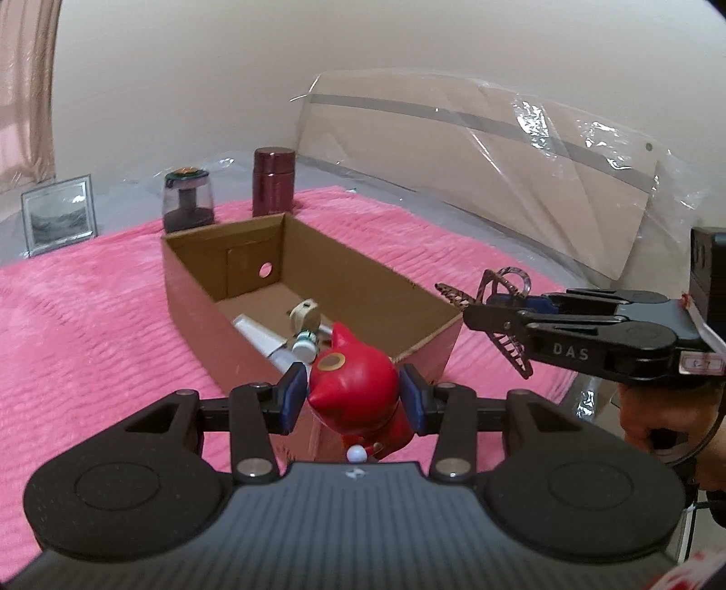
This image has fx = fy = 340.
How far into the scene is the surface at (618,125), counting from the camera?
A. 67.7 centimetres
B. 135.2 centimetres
A
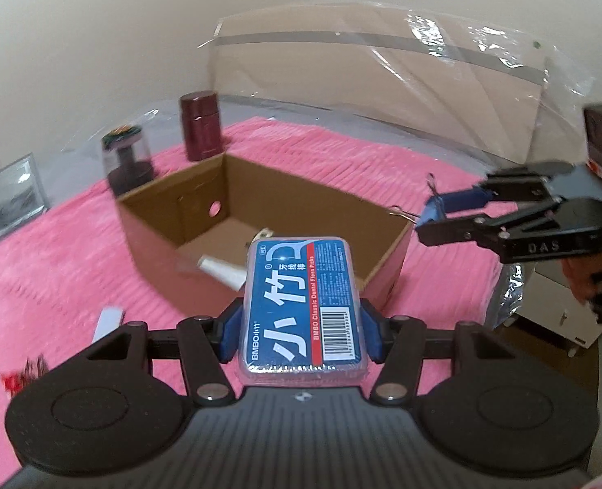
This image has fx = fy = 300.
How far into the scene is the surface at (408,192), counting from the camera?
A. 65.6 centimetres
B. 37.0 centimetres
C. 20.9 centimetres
A
